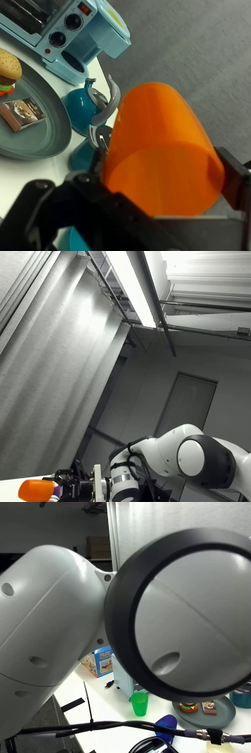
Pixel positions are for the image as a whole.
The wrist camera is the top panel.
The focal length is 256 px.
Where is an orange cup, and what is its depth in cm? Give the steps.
Position in the image: (160, 118)
Endpoints: (111, 137), (223, 166)
Size in the image = sqrt((223 - 111)**2 + (166 - 137)**2) = 116 px
Actual size ~ 6.9 cm
Depth = focal length * actual size / size in the image = 256 * 6.9 / 116 = 15.2 cm
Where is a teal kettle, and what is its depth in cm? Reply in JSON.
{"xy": [82, 109], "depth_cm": 57.3}
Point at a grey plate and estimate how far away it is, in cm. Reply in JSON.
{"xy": [37, 143], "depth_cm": 43.5}
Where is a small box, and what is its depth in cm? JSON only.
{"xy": [22, 113], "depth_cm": 42.4}
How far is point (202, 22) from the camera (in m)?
1.23
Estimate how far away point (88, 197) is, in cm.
10.5
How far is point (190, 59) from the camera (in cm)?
122.9
